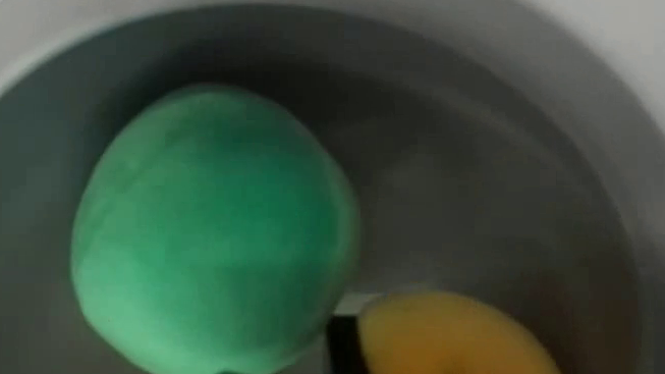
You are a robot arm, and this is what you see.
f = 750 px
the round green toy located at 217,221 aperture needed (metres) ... 0.049
